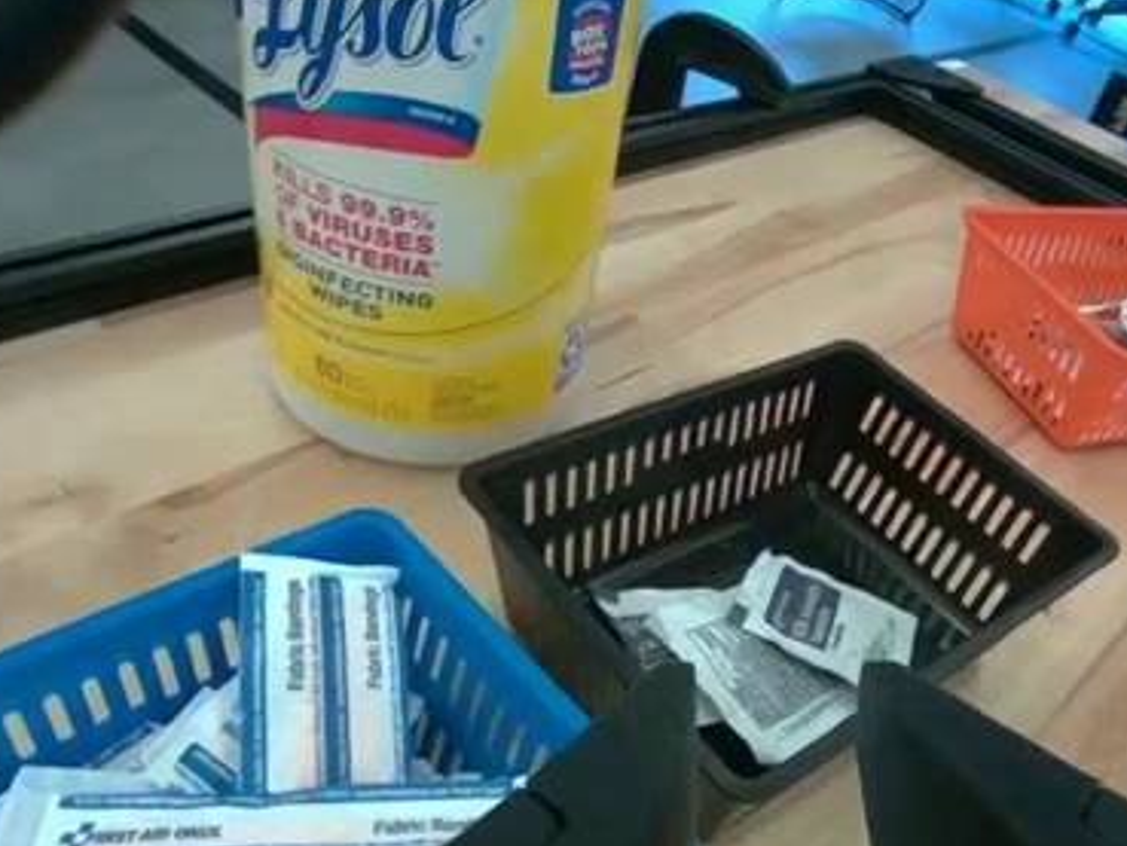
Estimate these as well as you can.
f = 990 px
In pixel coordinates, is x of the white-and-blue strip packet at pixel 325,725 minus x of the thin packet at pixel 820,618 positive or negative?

Negative

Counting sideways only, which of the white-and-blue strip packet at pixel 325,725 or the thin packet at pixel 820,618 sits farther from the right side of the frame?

The white-and-blue strip packet

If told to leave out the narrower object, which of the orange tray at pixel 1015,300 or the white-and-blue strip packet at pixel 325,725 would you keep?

The orange tray

